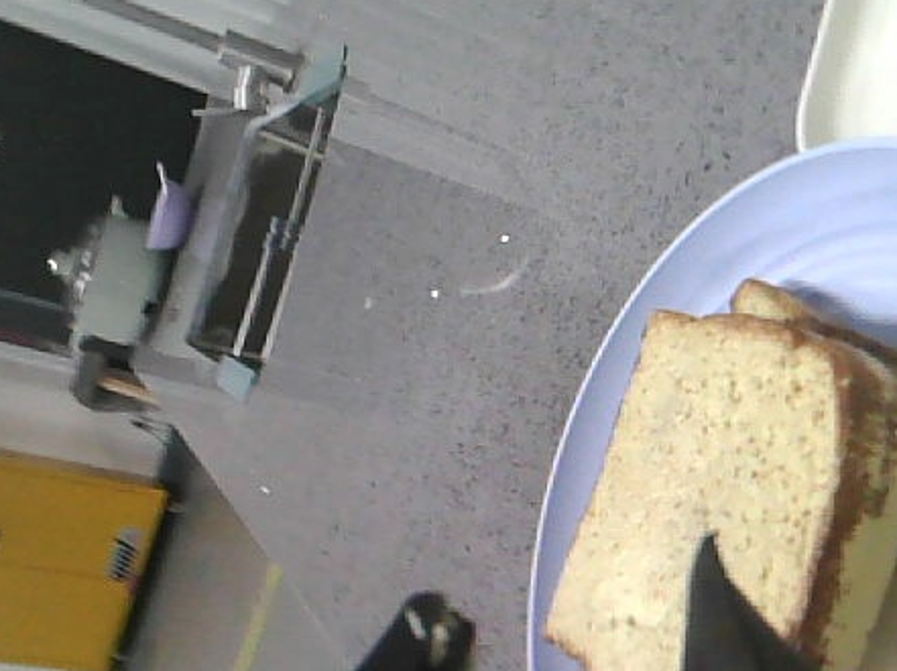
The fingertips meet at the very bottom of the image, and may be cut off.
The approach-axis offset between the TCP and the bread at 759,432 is 4.4 in.
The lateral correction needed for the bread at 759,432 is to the right.
